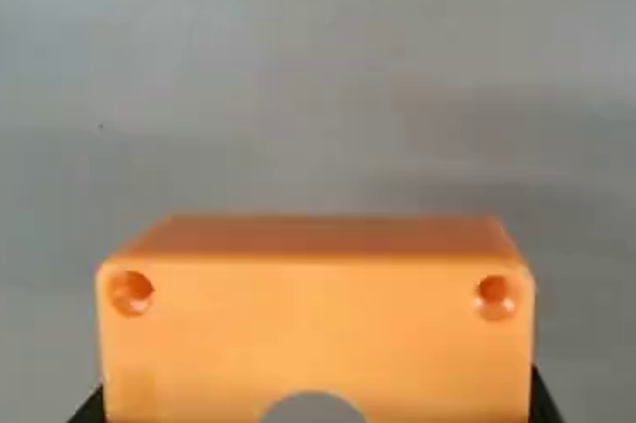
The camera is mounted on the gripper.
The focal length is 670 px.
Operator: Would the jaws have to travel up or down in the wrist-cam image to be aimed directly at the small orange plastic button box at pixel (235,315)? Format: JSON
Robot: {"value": "up"}
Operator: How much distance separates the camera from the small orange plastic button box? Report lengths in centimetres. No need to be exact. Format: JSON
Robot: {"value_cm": 11}
